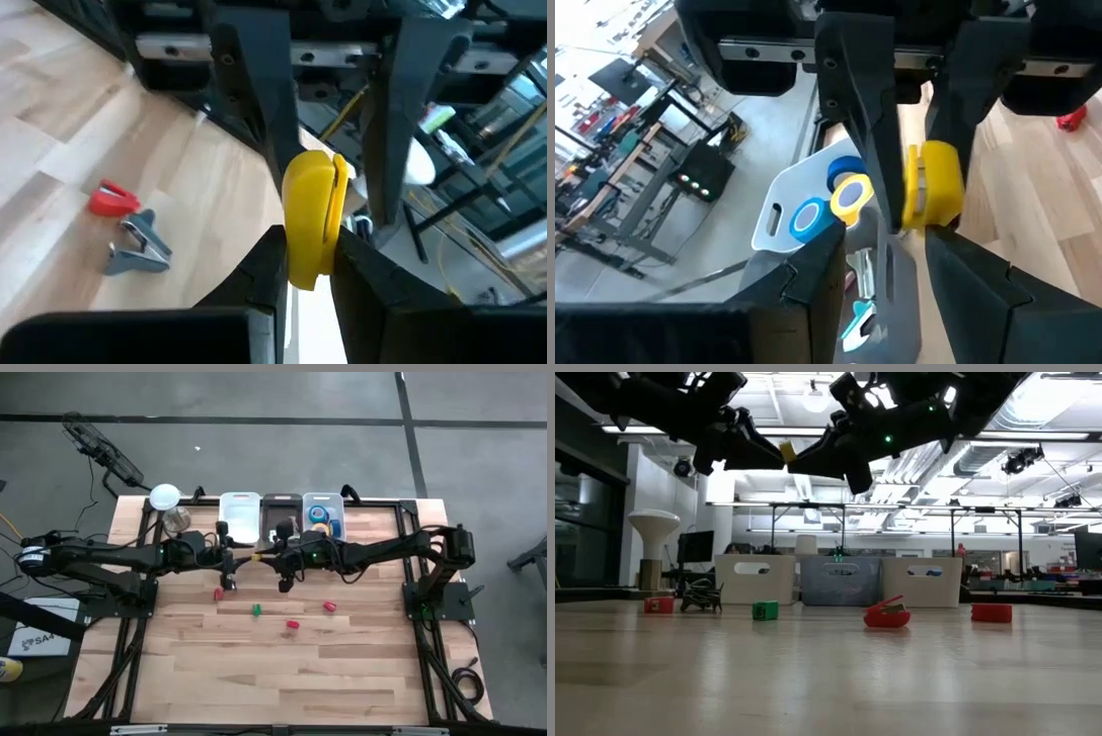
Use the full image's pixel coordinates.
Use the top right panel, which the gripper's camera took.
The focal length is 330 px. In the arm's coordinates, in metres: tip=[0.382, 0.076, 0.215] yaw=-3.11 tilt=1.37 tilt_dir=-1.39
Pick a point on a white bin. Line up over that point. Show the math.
White bin: at (772, 214)
Where the gripper would land: (893, 241)
Error right in the picture ≈ -0.247 m
Error up in the picture ≈ 0.286 m
Picture right, in the arm's axes = (cos(yaw), sin(yaw)) = (cos(-3.11), sin(-3.11)) = (-1.000, -0.032)
Picture up, in the arm's axes = (-sin(yaw), cos(yaw)) = (0.032, -1.000)
Move = error right * picture right + error up * picture up = -0.247 * (-1.000, -0.032) + 0.286 * (0.032, -1.000) = (0.256, -0.278) m
New position = tip + move = (0.382, 0.076) + (0.256, -0.278) = (0.638, -0.202) m
Length of the move = sqrt(0.256^2 + (-0.278)^2) = 0.378 m
Lined up before the move (within 0.02 m)? 0.378 >= 0.02, so no
